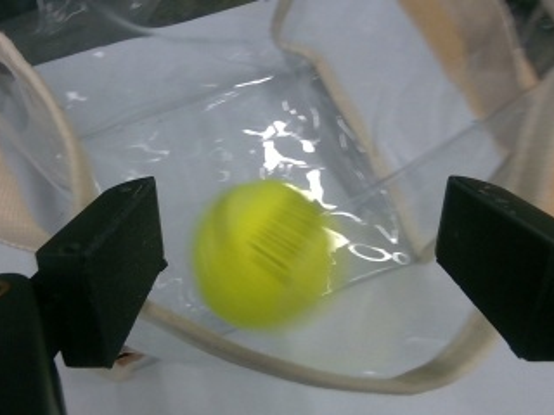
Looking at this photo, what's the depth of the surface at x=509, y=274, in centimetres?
7.9 cm
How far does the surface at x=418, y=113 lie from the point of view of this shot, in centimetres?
34.0 cm
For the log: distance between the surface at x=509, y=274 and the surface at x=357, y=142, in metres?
0.261 m
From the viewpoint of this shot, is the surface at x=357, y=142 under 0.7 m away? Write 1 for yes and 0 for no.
1
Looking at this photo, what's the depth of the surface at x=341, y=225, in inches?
12.1 in
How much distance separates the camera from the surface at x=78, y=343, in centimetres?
7.2 cm
